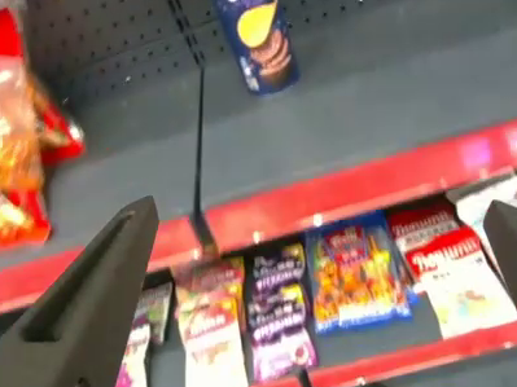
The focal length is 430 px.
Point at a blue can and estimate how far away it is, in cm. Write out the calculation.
Position in the image: (254, 23)
Edge pixels: (231, 46), (286, 27)
Apparent size = √((286 − 231)² + (46 − 27)²) = 58 px
Physical size ≈ 6.2 cm
Distance = focal length × physical size ÷ apparent size = 430 × 6.2 ÷ 58 = 46.0 cm
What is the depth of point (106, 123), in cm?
56.2
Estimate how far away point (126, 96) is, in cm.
60.2
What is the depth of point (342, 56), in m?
0.501
